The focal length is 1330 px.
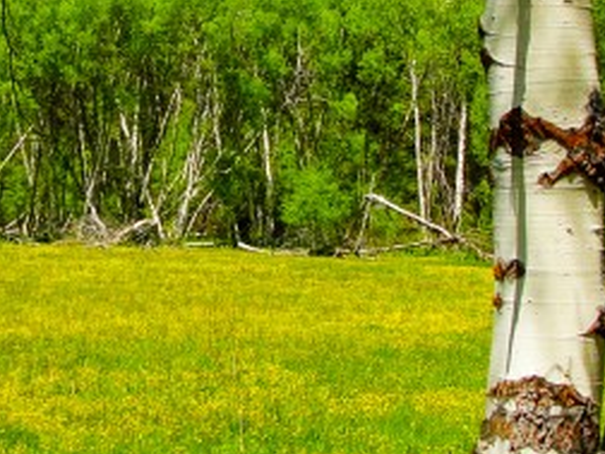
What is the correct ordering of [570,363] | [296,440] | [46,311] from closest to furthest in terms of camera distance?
1. [570,363]
2. [296,440]
3. [46,311]

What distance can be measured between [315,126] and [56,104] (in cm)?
1442

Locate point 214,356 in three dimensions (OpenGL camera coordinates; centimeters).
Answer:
(-153, -223, -2320)

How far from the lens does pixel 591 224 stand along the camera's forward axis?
10.2 ft

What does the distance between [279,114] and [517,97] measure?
7111 centimetres

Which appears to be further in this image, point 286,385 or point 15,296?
point 15,296

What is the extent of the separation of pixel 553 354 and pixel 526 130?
51 cm

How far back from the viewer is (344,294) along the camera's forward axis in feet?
123

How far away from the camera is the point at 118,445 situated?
14533mm

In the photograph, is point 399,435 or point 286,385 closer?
point 399,435

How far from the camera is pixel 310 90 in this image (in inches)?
2844

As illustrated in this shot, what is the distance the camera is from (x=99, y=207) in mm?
76921

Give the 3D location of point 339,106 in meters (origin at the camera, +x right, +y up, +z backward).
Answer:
(1.87, 6.19, -68.78)

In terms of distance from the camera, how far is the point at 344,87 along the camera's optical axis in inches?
2830

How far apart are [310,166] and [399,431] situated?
55909 mm

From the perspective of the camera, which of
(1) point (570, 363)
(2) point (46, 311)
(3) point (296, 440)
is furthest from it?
(2) point (46, 311)

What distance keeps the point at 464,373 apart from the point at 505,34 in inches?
772

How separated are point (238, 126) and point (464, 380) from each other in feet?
178

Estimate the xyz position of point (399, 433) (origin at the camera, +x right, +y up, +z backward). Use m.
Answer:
(1.12, -2.43, -16.32)

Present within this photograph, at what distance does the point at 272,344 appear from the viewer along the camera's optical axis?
83.2 feet

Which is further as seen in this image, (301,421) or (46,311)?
(46,311)

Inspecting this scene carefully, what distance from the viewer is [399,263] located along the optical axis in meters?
56.4

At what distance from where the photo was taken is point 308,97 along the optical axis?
238ft
